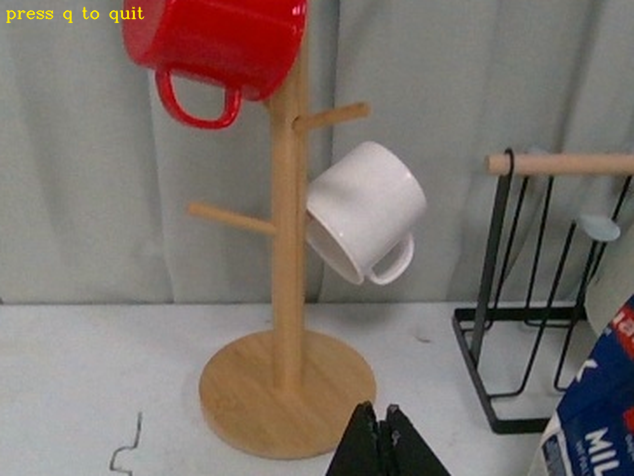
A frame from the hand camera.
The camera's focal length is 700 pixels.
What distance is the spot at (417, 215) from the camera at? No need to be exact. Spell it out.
eighteen inches
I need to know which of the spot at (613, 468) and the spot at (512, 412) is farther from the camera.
the spot at (512, 412)
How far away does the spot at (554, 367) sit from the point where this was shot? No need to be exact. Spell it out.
twenty-one inches
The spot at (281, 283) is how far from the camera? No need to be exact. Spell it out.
seventeen inches
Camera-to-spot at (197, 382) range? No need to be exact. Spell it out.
twenty inches
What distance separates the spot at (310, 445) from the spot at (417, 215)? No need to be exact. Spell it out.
six inches
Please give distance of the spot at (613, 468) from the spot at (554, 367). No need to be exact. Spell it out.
ten inches
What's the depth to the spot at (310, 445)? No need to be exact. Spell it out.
eighteen inches
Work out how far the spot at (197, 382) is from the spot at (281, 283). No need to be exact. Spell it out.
five inches
